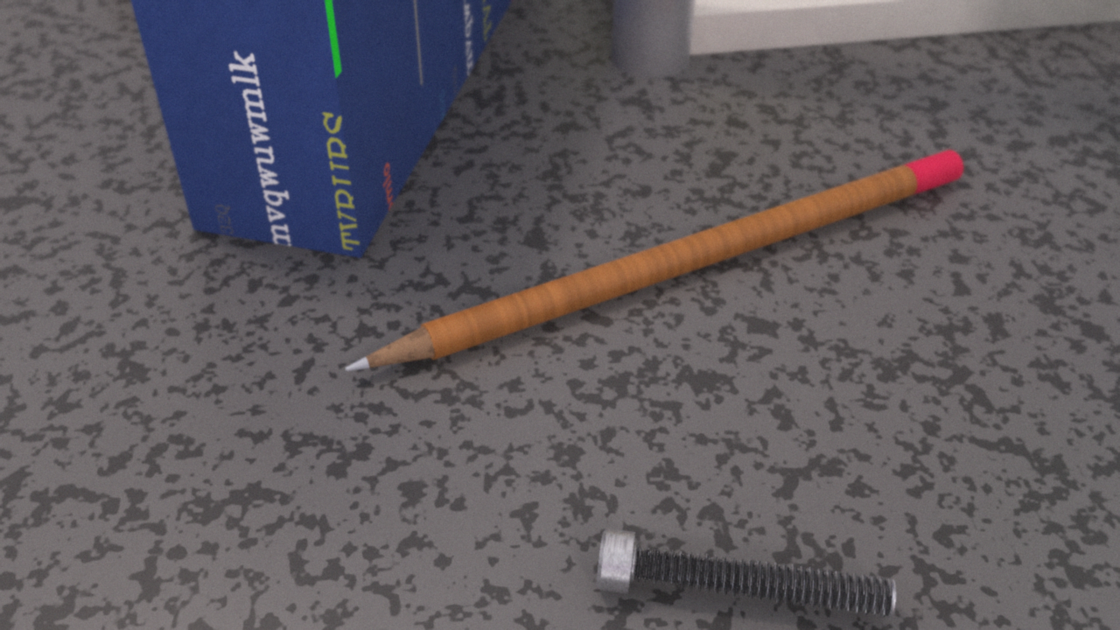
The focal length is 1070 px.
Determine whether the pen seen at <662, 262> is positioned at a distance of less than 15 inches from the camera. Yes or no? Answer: Yes.
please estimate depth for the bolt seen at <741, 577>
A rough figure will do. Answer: Roughly 6 inches.
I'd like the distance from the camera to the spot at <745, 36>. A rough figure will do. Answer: Roughly 11 inches from the viewpoint.
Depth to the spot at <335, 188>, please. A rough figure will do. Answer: That's 8 inches.
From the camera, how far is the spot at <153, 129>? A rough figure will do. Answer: About 10 inches.
